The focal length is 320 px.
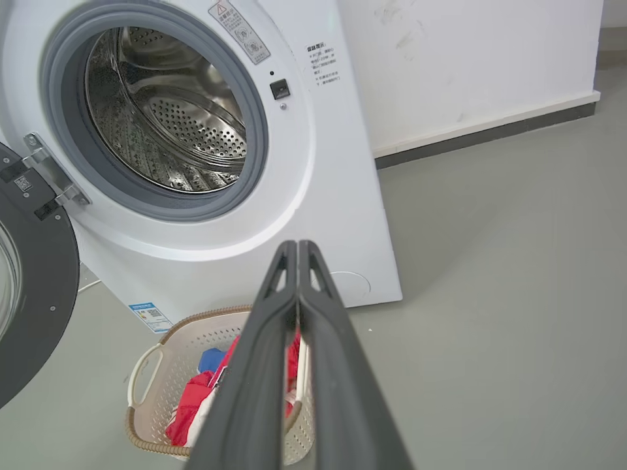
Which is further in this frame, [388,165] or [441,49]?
[388,165]

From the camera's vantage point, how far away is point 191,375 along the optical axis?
0.63 m

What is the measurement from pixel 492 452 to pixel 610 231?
513 millimetres

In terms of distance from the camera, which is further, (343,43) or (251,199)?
(251,199)

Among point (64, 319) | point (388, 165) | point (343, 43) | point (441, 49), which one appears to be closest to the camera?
point (343, 43)

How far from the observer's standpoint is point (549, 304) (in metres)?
0.60

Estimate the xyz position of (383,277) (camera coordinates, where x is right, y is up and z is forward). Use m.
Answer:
(0.130, -0.079, 0.624)

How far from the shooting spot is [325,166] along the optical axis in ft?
1.55

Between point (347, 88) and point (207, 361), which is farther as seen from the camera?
point (207, 361)

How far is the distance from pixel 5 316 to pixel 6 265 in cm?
7.9

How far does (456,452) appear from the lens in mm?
476

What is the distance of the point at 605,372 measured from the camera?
494mm

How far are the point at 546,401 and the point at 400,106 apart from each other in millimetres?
819

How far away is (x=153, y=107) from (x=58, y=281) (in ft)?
1.71

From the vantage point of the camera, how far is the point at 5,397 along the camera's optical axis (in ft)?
1.50

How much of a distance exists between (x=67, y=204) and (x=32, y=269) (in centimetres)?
12.8

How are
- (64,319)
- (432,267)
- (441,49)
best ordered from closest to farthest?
1. (64,319)
2. (432,267)
3. (441,49)

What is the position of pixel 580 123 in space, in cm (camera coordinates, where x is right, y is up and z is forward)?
(78.6, 33.1, 97.5)

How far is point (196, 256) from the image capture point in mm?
613

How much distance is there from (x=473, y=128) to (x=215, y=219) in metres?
0.87

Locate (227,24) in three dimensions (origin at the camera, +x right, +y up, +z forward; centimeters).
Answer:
(-10.4, 25.6, 37.8)

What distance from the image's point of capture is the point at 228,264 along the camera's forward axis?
0.61m

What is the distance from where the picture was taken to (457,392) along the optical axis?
1.760 ft
